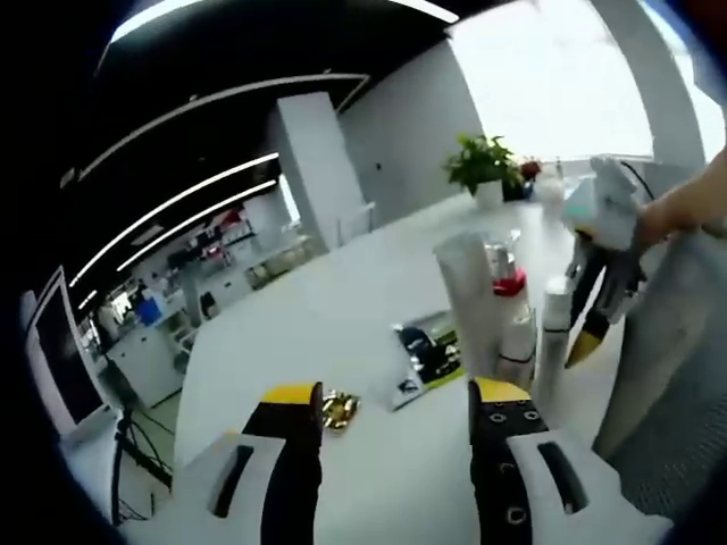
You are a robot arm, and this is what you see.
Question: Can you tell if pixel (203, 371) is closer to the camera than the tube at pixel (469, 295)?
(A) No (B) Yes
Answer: (A)

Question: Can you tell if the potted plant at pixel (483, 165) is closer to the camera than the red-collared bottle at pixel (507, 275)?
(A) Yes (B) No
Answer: (B)

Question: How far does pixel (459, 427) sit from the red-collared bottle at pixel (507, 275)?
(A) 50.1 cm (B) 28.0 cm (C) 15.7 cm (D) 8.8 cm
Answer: (C)

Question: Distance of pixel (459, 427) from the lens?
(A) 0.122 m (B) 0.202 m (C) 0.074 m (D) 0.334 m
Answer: (B)

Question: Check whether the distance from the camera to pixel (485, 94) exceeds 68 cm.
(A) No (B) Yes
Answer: (B)

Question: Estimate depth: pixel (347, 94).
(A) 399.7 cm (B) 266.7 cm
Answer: (B)

